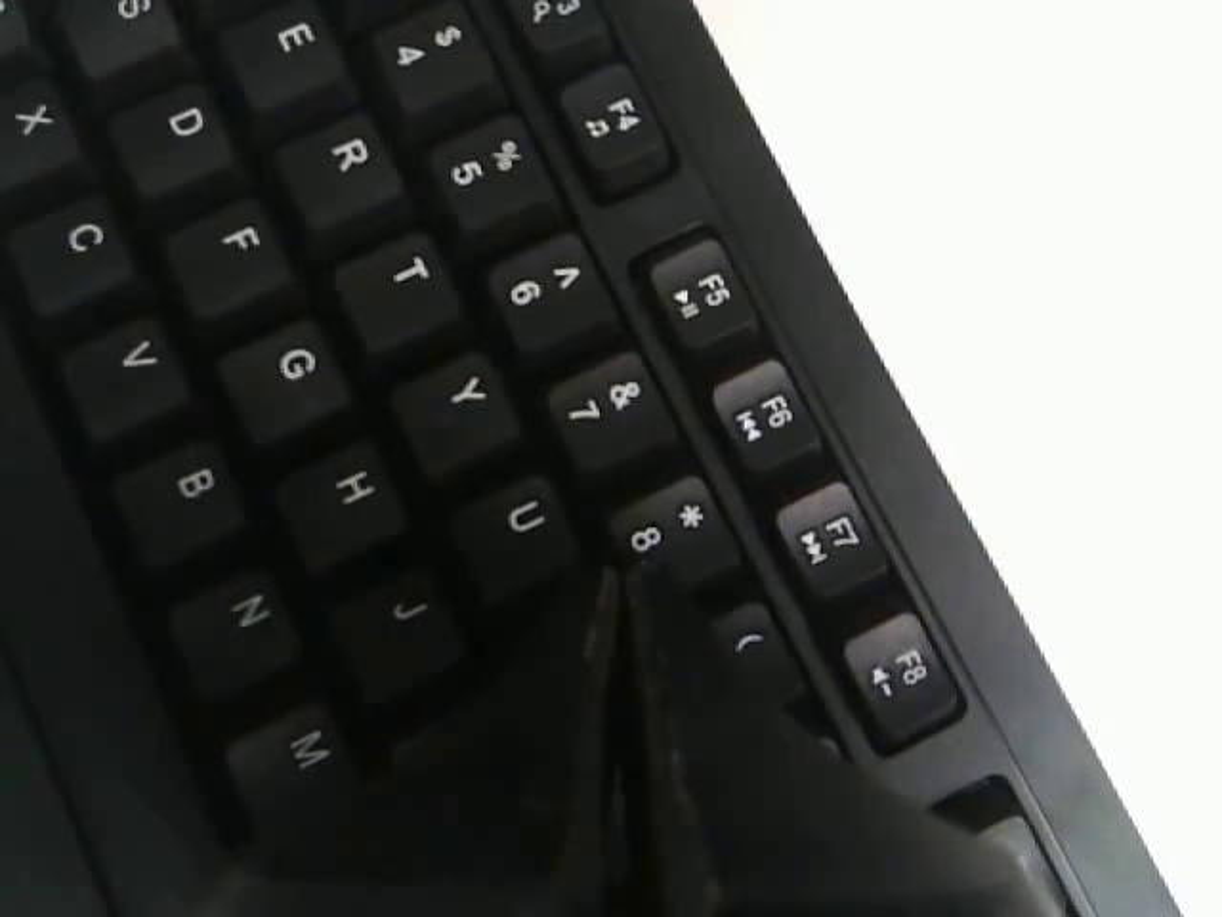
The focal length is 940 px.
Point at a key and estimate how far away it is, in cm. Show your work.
Pixel: (235, 639)
Edge pixels: (184, 659), (289, 614)
Apparent span = sqrt((289 - 184)**2 + (659 - 614)**2) = 114 px
Real span ~ 1.4 cm
Distance from the camera = focal length * real span / apparent span = 940 * 1.4 / 114 = 11.5 cm
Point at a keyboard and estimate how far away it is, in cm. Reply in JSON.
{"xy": [409, 314], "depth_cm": 13.0}
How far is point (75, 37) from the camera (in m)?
0.134
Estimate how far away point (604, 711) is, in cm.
8.3
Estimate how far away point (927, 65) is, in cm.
16.0
